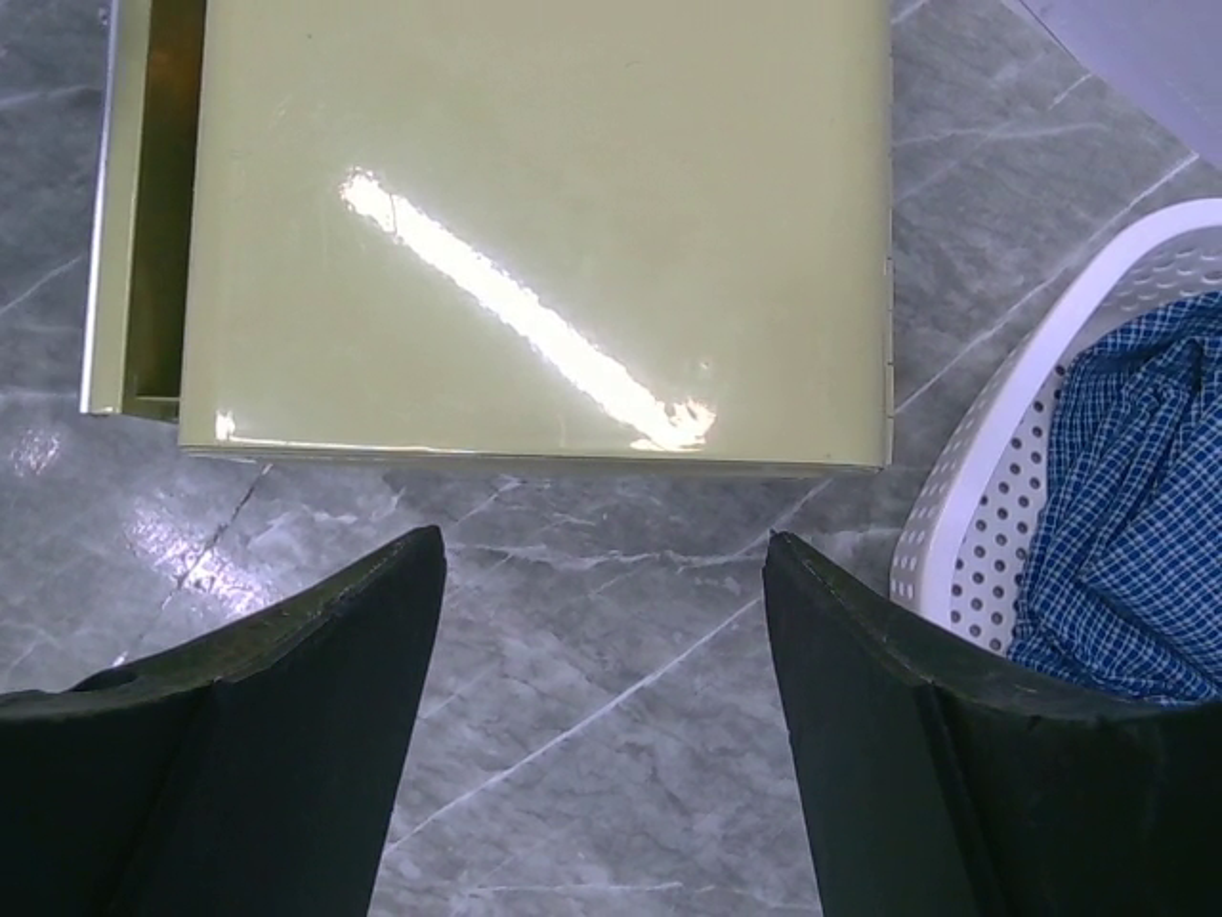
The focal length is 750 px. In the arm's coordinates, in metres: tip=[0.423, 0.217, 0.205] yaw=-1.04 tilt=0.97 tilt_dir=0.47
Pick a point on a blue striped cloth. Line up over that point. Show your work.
Blue striped cloth: at (1121, 577)
Spot straight below the gripper: (581, 536)
Error right in the image ≈ 0.223 m
Error up in the image ≈ -0.015 m
Image right, in the arm's axes = (cos(yaw), sin(yaw)) = (cos(-1.04), sin(-1.04)) = (0.506, -0.862)
Image up, in the arm's axes = (-sin(yaw), cos(yaw)) = (0.862, 0.506)
Move = error right · image right + error up · image up = 0.223 · (0.506, -0.862) + (-0.015) · (0.862, 0.506) = (0.100, -0.200) m
Goal = tip + move = (0.423, 0.217) + (0.100, -0.200) = (0.523, 0.017) m
Distance to move = √(0.100² + (-0.200)²) = 0.224 m
Lined up before moving (within 0.02 m)? 0.224 ≥ 0.02, so no
